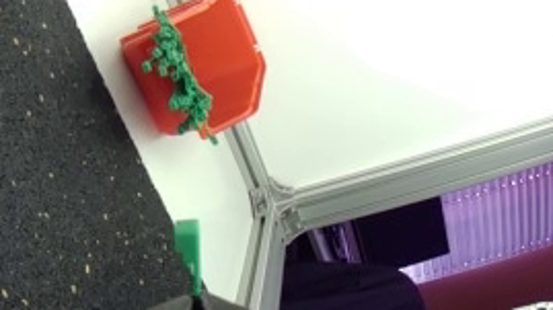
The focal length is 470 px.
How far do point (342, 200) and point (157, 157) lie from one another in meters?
0.455

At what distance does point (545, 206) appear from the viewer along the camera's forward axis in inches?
112.29

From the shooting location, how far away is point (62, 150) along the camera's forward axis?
0.345 metres

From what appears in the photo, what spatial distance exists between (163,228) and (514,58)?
0.702 meters

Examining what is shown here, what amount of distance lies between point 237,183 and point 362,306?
0.542 meters

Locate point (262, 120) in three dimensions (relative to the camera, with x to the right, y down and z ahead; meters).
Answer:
(-0.026, -0.065, 0.873)

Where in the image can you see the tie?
[188, 247]

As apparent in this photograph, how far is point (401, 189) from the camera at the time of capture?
2.898 feet

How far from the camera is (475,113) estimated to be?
84.0 cm

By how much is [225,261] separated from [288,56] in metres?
0.380

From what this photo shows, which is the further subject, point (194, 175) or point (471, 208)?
point (471, 208)

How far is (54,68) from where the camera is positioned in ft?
1.187

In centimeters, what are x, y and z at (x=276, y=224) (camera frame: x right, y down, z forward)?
(0.1, 12.9, 85.9)

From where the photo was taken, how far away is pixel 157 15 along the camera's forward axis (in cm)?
42.3

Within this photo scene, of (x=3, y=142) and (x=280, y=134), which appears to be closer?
(x=3, y=142)

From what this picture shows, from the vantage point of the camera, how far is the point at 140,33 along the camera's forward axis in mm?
521

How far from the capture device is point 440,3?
759 mm

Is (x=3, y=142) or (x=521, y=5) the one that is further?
(x=521, y=5)
